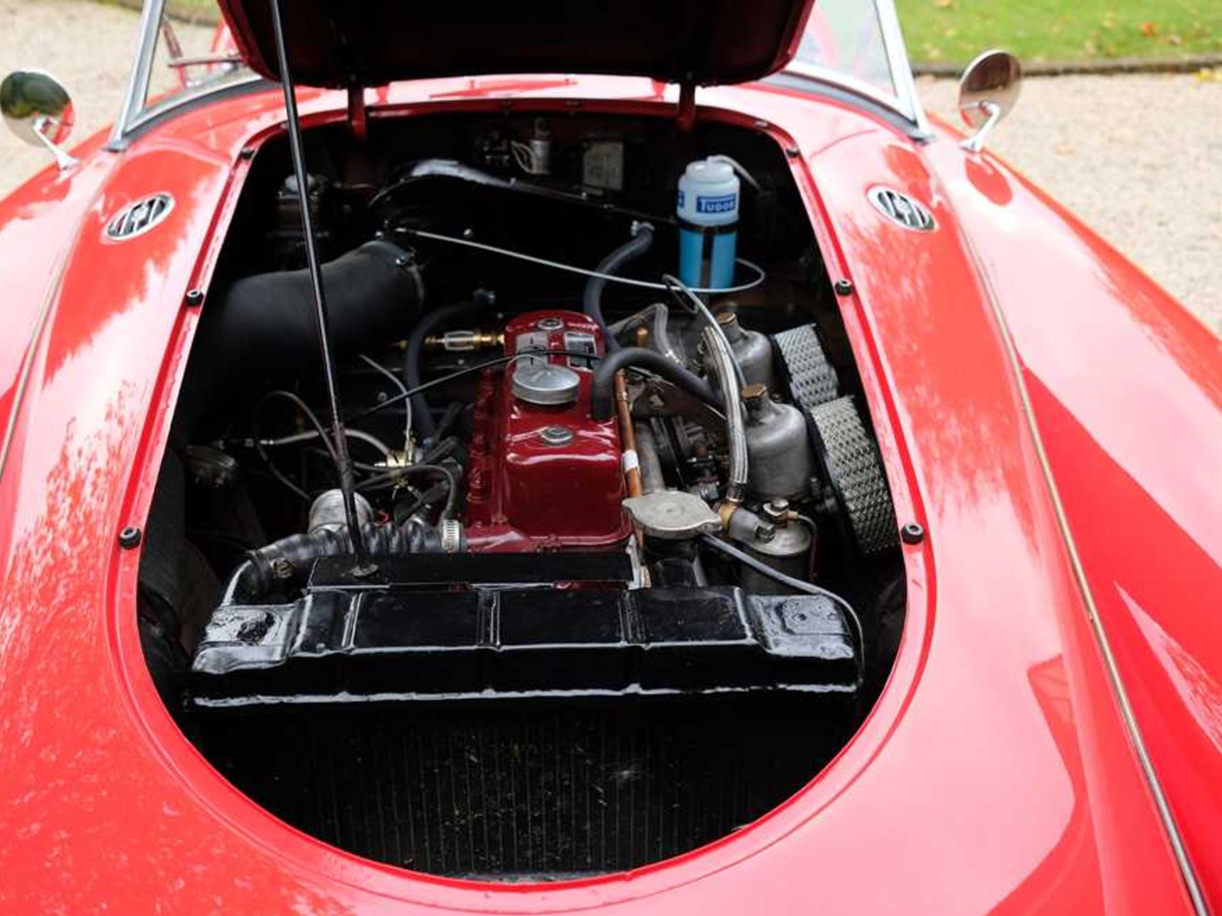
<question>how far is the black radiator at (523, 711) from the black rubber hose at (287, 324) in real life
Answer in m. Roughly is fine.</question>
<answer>Around 0.59m.</answer>
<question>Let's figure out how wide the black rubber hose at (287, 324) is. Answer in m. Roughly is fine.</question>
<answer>I'd say 0.10m.</answer>
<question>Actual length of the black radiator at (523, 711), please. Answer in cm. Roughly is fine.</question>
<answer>Around 49cm, longest side.</answer>
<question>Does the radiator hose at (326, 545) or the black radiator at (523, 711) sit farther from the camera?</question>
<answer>The farther one is the radiator hose.</answer>
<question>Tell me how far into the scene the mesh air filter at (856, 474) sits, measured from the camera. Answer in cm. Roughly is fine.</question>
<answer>About 148cm.</answer>
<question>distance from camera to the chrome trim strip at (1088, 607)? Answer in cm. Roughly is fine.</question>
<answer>I'd say 134cm.</answer>
